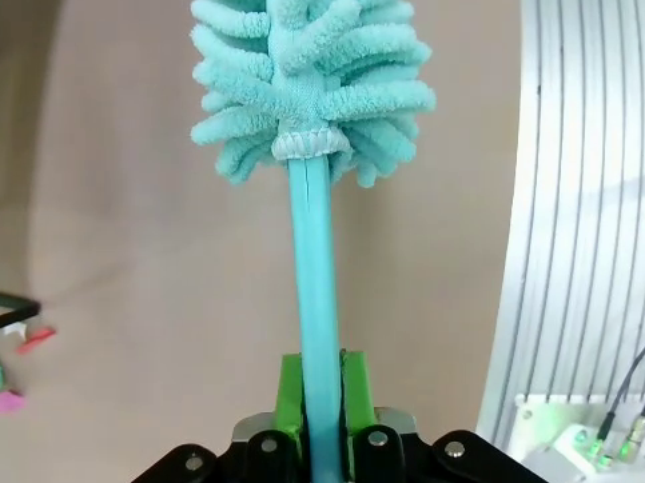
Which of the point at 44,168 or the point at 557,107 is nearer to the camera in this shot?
the point at 44,168

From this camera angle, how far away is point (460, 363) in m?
0.38

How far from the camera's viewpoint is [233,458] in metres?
0.10

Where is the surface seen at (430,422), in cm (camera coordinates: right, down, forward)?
(9.3, 15.2, 38.5)

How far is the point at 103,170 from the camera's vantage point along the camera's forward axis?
37.7cm

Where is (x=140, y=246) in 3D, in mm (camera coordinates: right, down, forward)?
(-149, 4, 381)

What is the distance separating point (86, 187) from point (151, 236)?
2.95 inches

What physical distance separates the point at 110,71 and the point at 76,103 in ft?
0.14

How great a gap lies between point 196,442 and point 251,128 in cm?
35.6

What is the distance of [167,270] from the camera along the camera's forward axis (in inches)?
15.01

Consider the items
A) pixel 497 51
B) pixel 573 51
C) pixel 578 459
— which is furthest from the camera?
pixel 573 51

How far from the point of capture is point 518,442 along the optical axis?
0.52 meters

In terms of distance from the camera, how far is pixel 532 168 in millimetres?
514

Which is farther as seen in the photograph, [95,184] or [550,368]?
[550,368]

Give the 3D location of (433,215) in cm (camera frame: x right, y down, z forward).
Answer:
(8.7, -2.0, 37.4)

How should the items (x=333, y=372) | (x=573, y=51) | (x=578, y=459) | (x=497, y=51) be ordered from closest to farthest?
1. (x=333, y=372)
2. (x=497, y=51)
3. (x=578, y=459)
4. (x=573, y=51)

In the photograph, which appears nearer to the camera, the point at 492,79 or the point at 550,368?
the point at 492,79

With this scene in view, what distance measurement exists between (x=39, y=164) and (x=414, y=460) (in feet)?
1.33

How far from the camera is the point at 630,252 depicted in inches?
20.17

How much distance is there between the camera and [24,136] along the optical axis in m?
0.38

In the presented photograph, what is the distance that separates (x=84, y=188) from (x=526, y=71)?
0.48 meters

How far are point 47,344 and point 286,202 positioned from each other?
0.26 meters

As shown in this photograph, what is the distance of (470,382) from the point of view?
38.2cm
